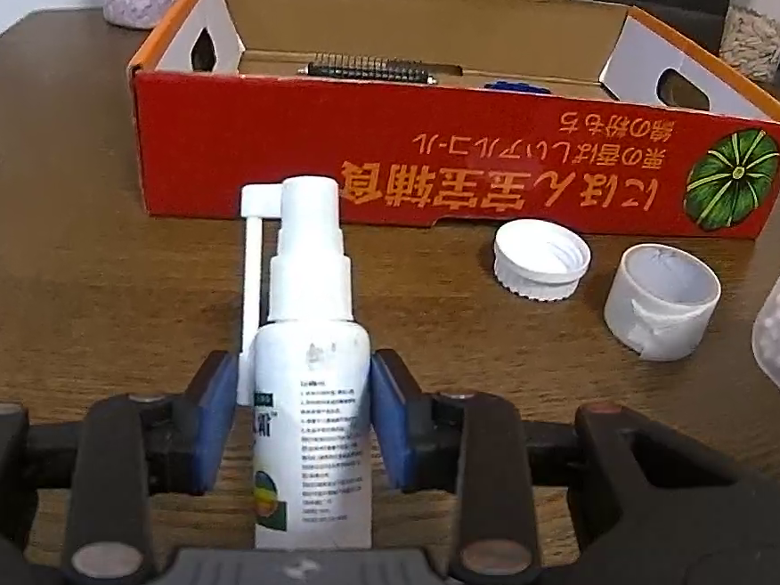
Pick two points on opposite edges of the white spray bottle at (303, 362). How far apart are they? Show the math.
True size ≈ 2.7 cm
Edges: (246, 363), (369, 362)
Size in the image = sqrt((369 - 246)^2 + (363 - 362)^2) = 123 px
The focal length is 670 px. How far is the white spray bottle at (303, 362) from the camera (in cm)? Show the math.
Depth = focal length * true size / size in the image = 670 * 2.7 / 123 = 14.7 cm
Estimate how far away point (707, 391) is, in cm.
21.0
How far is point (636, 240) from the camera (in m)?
0.298
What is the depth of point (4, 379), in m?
0.205
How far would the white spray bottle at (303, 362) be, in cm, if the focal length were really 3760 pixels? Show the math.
Depth = focal length * true size / size in the image = 3760 * 2.7 / 123 = 82.5 cm
